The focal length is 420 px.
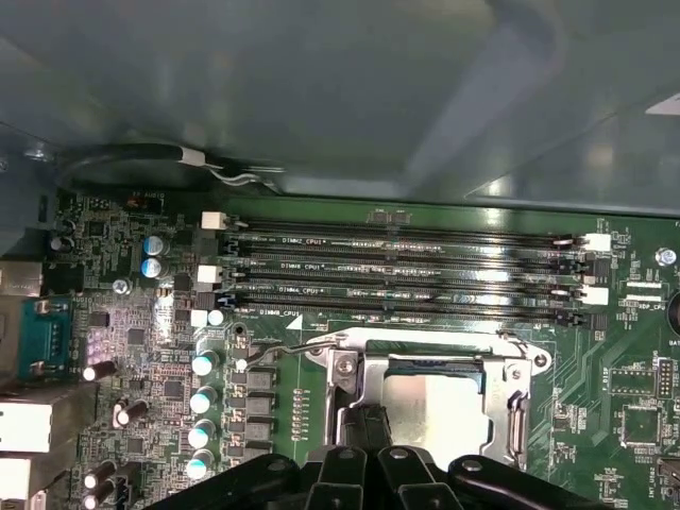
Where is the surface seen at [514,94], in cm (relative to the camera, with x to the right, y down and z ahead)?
(3.2, -3.0, 7.6)

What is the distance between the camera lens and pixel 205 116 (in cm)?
10.2

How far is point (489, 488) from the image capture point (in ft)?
0.315

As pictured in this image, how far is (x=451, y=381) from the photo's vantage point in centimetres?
17.0

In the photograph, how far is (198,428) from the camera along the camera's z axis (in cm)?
16.7

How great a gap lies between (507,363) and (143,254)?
15.8cm

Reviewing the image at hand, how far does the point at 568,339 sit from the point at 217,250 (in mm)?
151

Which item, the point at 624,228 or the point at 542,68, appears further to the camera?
the point at 624,228

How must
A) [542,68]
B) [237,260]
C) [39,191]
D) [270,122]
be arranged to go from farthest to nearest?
[237,260], [39,191], [270,122], [542,68]

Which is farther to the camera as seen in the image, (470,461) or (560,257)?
(560,257)

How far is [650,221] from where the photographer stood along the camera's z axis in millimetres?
180

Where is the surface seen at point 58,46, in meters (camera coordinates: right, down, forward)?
(-0.048, -0.037, 0.072)

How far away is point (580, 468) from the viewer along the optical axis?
178mm

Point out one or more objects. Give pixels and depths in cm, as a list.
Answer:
- cpu (436,398): 17.1 cm

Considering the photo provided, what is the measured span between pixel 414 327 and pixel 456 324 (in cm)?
1.7

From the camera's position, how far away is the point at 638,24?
2.12 inches

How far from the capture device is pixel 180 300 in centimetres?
17.7

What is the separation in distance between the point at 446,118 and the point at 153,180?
0.120 m
